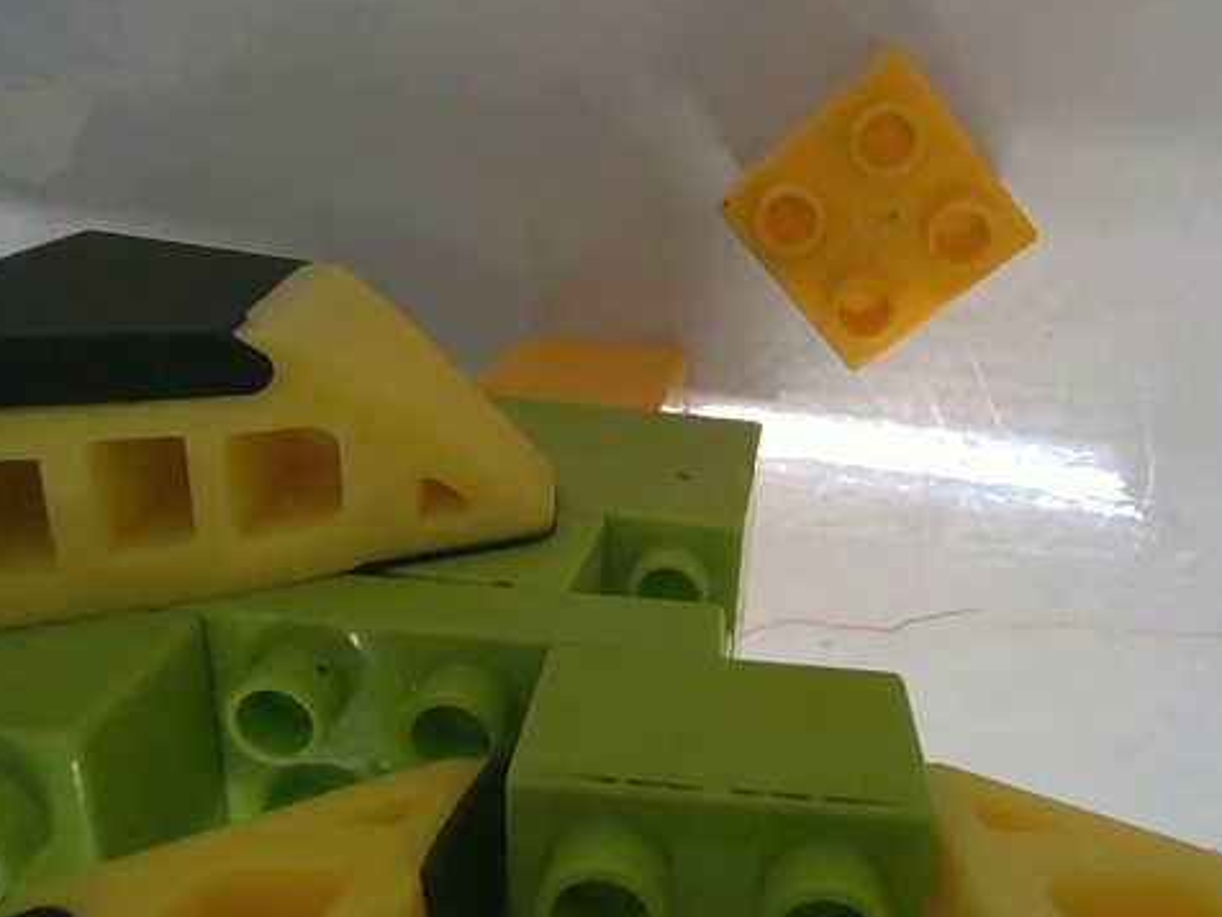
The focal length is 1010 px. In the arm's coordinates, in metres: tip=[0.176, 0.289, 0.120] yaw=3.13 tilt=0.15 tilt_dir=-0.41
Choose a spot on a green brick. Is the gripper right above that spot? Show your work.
Green brick: at (720, 818)
Going straight down, the gripper lands at: (692, 805)
Offset right in the image: about 0.004 m
Offset up in the image: about 0.014 m
Image right, in the arm's axes = (cos(yaw), sin(yaw)) = (cos(3.13), sin(3.13)) = (-1.000, 0.012)
Image up, in the arm's axes = (-sin(yaw), cos(yaw)) = (-0.012, -1.000)
Move = offset right * image right + offset up * image up = 0.004 * (-1.000, 0.012) + 0.014 * (-0.012, -1.000) = (-0.004, -0.014) m
Target = tip + move = (0.176, 0.289) + (-0.004, -0.014) = (0.172, 0.275) m
Distance to move = sqrt((-0.004)^2 + (-0.014)^2) = 0.015 m
Lined up (within 0.02 m)? 0.015 < 0.02, so yes
